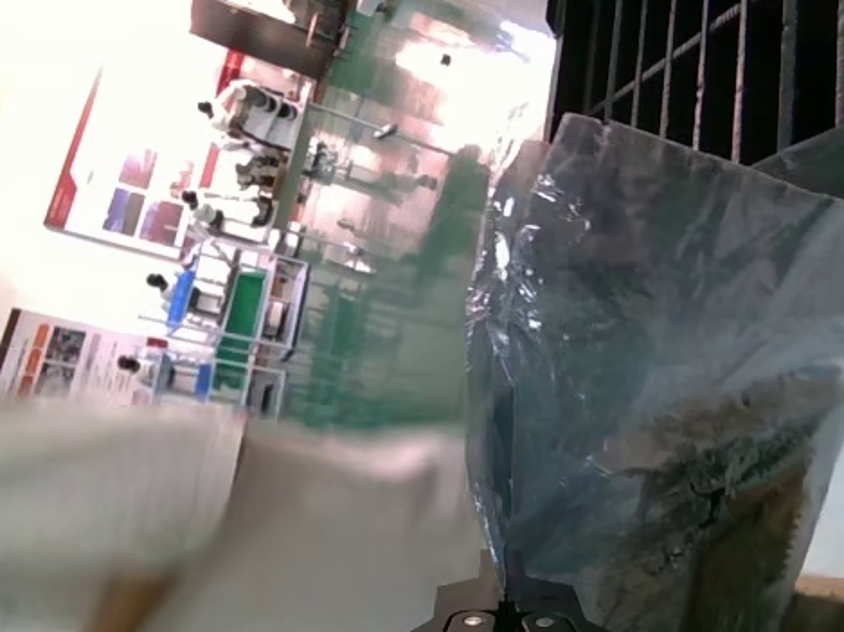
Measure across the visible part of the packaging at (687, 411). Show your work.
Physical size: about 10.4 cm
Edges: (468, 338), (834, 460)
Size in pixels = sqrt((834 - 468)^2 + (460 - 338)^2) = 386 px
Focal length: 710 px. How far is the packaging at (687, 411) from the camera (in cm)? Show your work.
Depth = focal length * physical size / size in pixels = 710 * 10.4 / 386 = 19.1 cm
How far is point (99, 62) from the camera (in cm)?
675.9
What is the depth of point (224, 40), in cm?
693.0
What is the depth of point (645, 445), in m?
0.170
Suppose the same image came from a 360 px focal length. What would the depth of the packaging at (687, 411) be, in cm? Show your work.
Depth = focal length * physical size / size in pixels = 360 * 10.4 / 386 = 9.7 cm
